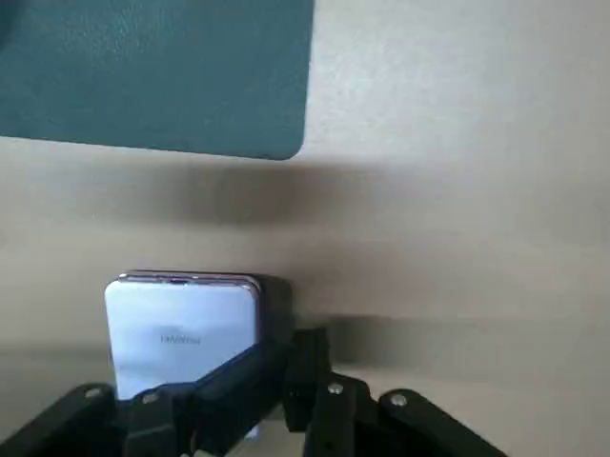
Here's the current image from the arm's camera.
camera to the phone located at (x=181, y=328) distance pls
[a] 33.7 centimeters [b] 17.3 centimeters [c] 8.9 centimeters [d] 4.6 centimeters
[b]
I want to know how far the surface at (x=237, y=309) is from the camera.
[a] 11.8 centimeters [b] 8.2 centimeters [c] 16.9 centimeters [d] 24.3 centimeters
[c]
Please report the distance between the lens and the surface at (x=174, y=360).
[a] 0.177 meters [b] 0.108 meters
[a]
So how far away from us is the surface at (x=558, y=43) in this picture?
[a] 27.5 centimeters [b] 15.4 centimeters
[b]
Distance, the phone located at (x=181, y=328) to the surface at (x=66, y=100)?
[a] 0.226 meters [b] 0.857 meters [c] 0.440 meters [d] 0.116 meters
[d]
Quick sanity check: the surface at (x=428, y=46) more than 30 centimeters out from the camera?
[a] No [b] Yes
[a]
